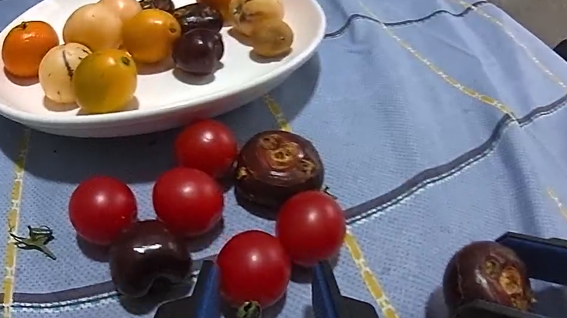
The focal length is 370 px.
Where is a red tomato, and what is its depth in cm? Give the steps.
Pixel: (253, 269)
Endpoints: (248, 230), (262, 309)
Size in the image = sqrt((262 - 248)**2 + (309 - 230)**2) = 80 px
Real size ~ 2.8 cm
Depth = focal length * real size / size in the image = 370 * 2.8 / 80 = 12.9 cm
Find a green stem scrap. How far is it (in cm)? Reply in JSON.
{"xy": [33, 238], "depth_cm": 15.2}
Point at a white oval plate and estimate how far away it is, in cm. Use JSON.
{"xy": [251, 86], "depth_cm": 17.5}
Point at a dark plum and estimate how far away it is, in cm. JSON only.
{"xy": [150, 258], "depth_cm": 13.0}
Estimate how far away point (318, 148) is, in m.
0.203
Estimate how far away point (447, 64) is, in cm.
27.4
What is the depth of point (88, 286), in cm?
14.1
